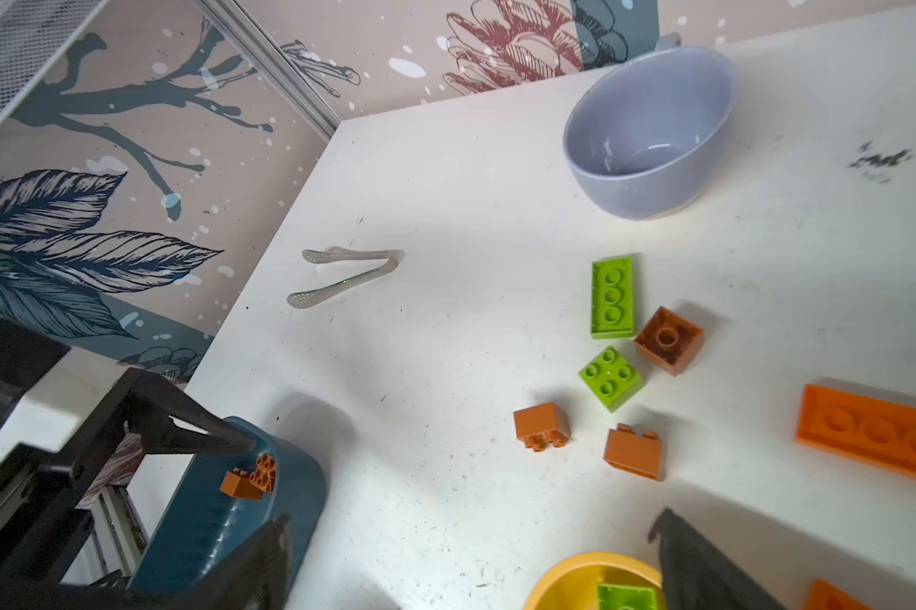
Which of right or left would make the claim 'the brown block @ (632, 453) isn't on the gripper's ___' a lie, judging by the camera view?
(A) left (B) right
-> B
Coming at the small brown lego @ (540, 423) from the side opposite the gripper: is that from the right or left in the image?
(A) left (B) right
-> B
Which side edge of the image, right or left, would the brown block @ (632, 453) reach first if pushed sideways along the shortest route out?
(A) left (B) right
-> B
